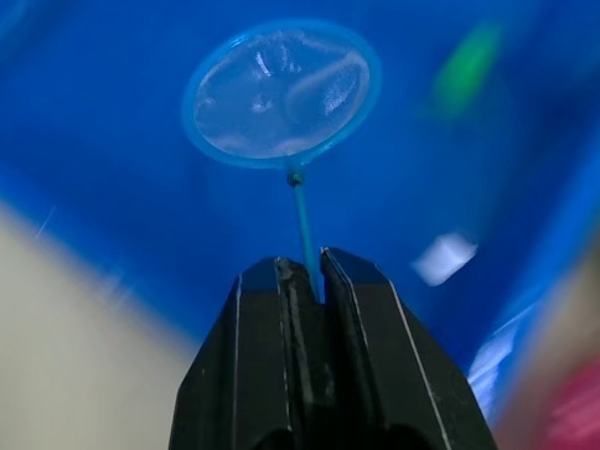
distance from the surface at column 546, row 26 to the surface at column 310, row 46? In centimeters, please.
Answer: 10.0 centimeters
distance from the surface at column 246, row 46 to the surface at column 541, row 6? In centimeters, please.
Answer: 12.4 centimeters
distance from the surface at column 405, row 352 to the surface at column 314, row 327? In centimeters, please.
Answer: 1.4 centimeters
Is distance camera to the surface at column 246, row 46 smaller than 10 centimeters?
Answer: no
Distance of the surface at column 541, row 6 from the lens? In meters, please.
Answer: 0.206 meters
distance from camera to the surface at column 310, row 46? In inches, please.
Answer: 7.7 inches
